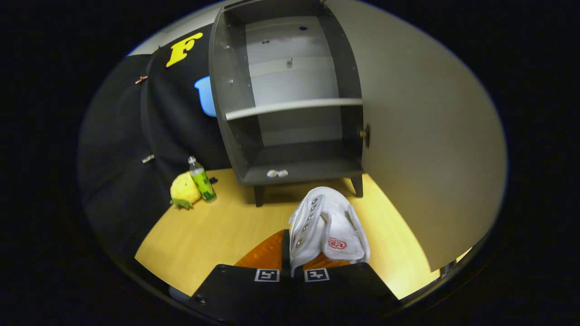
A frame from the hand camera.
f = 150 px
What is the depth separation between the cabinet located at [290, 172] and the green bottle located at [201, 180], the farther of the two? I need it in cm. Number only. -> 6.1
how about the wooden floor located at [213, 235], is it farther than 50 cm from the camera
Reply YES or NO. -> NO
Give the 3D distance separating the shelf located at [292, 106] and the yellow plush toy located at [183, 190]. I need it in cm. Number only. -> 51.3
